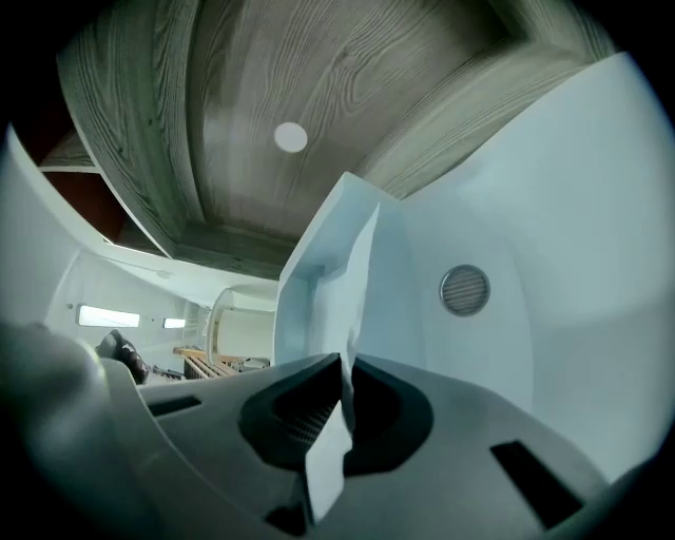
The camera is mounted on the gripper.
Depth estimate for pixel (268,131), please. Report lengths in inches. 7.0 inches.
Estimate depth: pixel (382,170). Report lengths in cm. 17.2 centimetres, roughly.
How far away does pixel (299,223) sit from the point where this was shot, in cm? Somewhere near 39.7 centimetres.
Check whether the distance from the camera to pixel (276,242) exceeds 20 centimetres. Yes.
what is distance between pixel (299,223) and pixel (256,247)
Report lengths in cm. 15.2 centimetres
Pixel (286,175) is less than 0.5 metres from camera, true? Yes.
